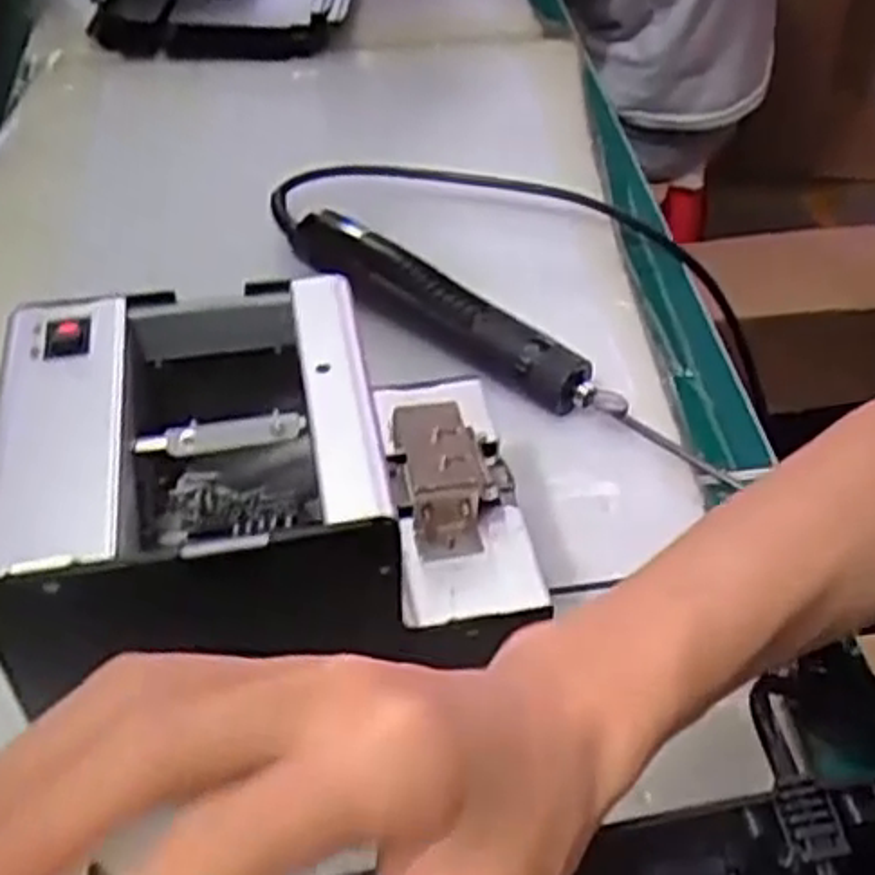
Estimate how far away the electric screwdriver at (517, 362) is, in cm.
55.8
